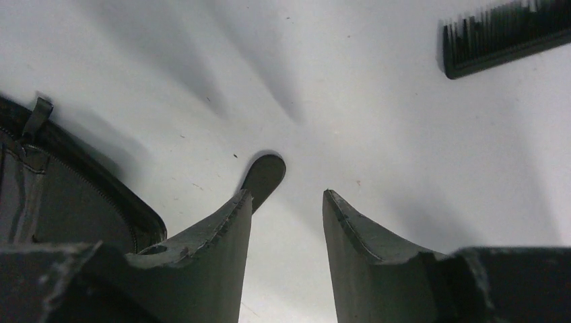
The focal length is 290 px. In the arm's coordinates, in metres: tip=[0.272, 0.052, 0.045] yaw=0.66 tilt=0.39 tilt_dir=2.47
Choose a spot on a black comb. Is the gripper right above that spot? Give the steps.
Black comb: pixel (524, 27)
Spot straight below the gripper: (292, 162)
Error right in the image ≈ 0.108 m
Error up in the image ≈ 0.078 m
Image right, in the arm's axes = (cos(yaw), sin(yaw)) = (cos(0.66), sin(0.66)) = (0.790, 0.613)
Image up, in the arm's axes = (-sin(yaw), cos(yaw)) = (-0.613, 0.790)
Move = error right · image right + error up · image up = 0.108 · (0.790, 0.613) + 0.078 · (-0.613, 0.790) = (0.038, 0.128) m
Target = tip + move = (0.272, 0.052) + (0.038, 0.128) = (0.310, 0.180) m
Length of the move = √(0.038² + 0.128²) = 0.134 m
Lined up (within 0.02 m)? 0.134 ≥ 0.02, so no
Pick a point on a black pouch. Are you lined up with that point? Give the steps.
Black pouch: pixel (66, 202)
Spot straight below the gripper: (292, 162)
Error right in the image ≈ -0.147 m
Error up in the image ≈ -0.028 m
Image right, in the arm's axes = (cos(yaw), sin(yaw)) = (cos(0.66), sin(0.66)) = (0.790, 0.613)
Image up, in the arm's axes = (-sin(yaw), cos(yaw)) = (-0.613, 0.790)
Move = error right · image right + error up · image up = -0.147 · (0.790, 0.613) + (-0.028) · (-0.613, 0.790) = (-0.099, -0.112) m
Target = tip + move = (0.272, 0.052) + (-0.099, -0.112) = (0.173, -0.060) m
Length of the move = √((-0.099)² + (-0.112)²) = 0.149 m
Lined up (within 0.02 m)? 0.149 ≥ 0.02, so no
